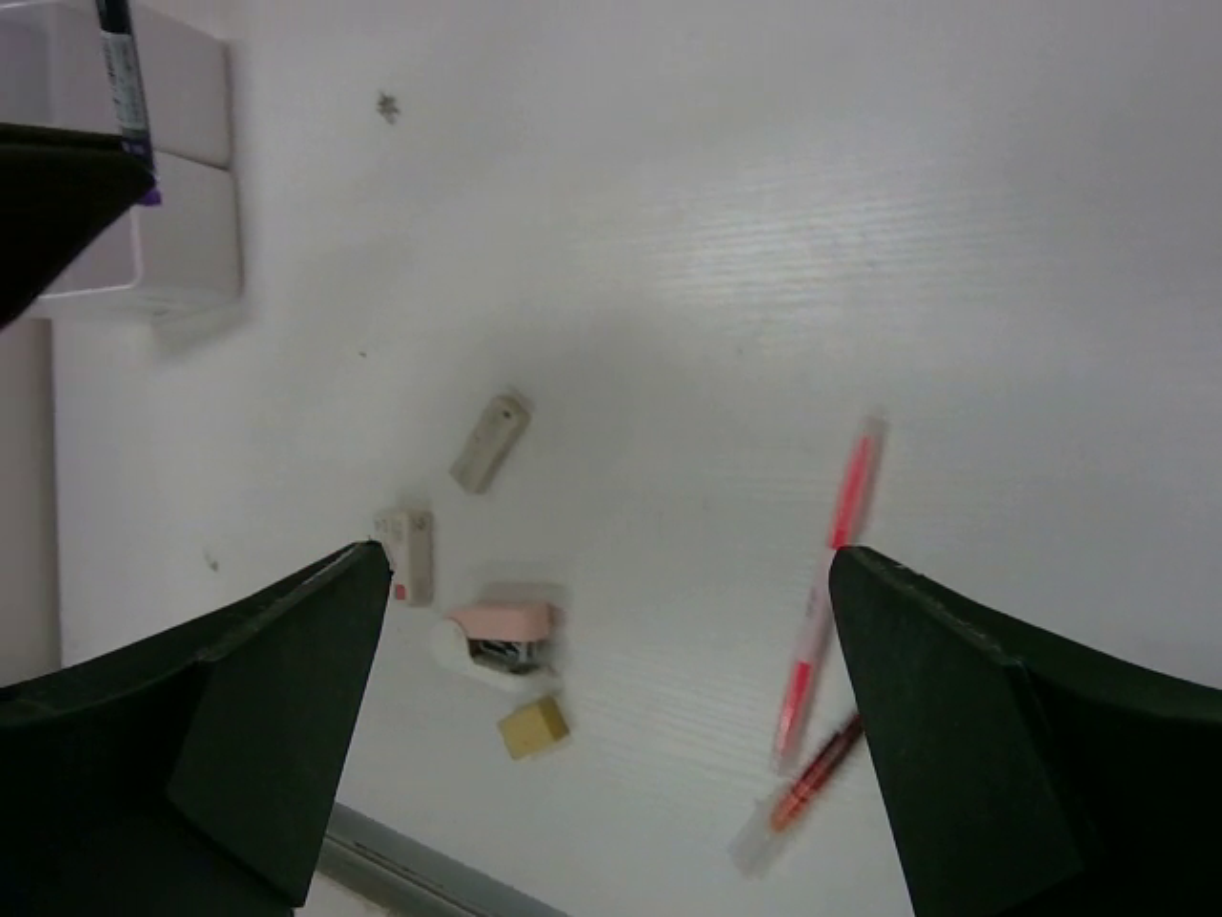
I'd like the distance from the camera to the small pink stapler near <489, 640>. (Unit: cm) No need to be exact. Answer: It's about 38 cm away.
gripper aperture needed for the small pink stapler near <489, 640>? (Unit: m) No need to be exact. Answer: 0.04 m or so.
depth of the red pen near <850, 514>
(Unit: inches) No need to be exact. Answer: I'd estimate 12 in.
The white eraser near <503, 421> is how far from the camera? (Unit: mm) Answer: 383 mm, roughly.
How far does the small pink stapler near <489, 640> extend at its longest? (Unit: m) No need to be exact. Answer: Maybe 0.06 m.
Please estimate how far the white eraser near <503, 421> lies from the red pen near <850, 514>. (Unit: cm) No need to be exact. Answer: ~18 cm
